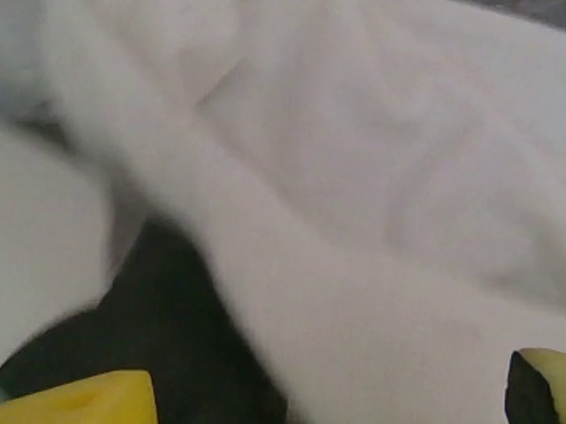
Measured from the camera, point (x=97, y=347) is 15.6 cm away.
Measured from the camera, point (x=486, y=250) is 18.0 cm away.
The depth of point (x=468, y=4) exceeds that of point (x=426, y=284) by 3.1 cm.
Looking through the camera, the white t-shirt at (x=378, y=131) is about 17.2 cm away.
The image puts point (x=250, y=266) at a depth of 16.1 cm.
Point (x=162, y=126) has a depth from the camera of 15.9 cm.
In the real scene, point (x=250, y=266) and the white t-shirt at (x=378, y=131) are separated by 5.0 cm, point to point.
